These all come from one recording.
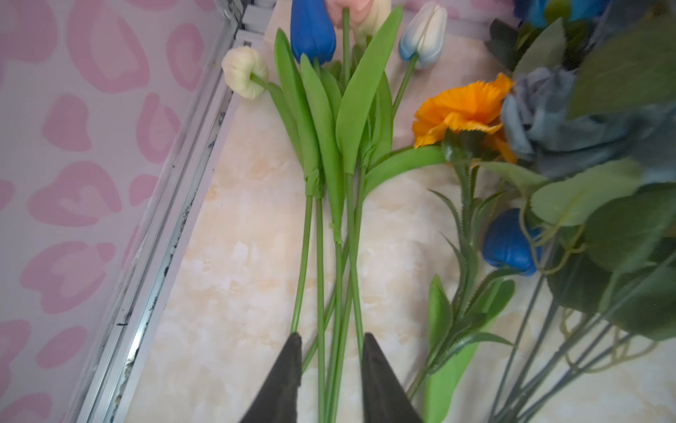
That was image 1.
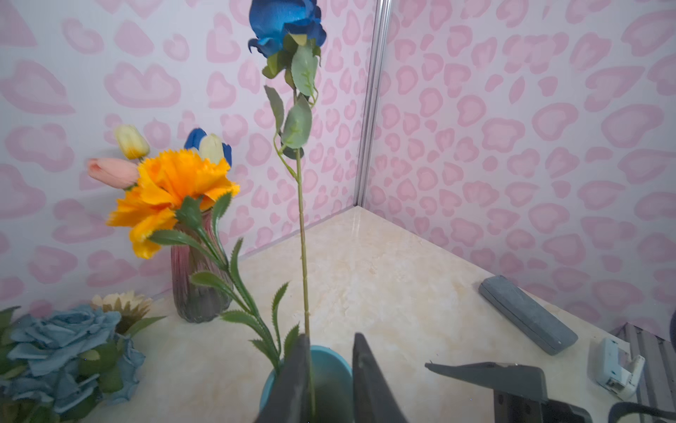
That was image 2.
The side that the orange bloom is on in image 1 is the right.
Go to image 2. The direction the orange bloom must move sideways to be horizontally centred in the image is right.
